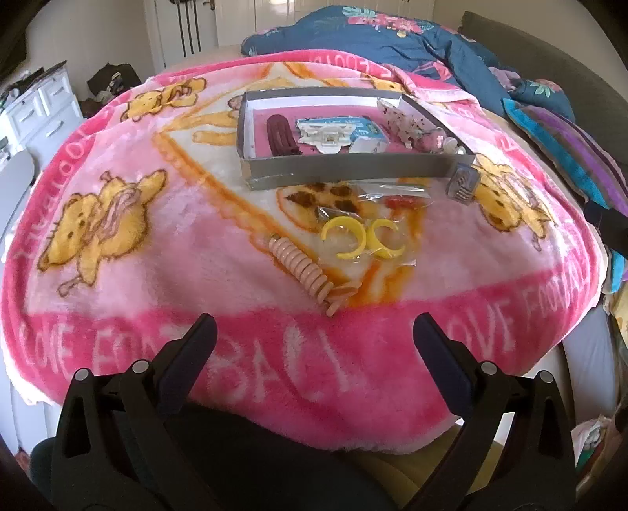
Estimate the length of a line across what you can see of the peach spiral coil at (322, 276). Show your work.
Real size ≈ 6.8 cm
Edges: (285, 237), (345, 301)
Size in the image = √((345 - 285)² + (301 - 237)²) = 88 px
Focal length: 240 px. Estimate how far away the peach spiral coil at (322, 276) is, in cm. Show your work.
Depth = focal length · real size / size in the image = 240 · 6.8 / 88 = 18.5 cm
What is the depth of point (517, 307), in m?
0.17
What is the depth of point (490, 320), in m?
0.17
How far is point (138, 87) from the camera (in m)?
0.40
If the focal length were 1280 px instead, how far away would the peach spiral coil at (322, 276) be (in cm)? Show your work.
Depth = focal length · real size / size in the image = 1280 · 6.8 / 88 = 98.9 cm
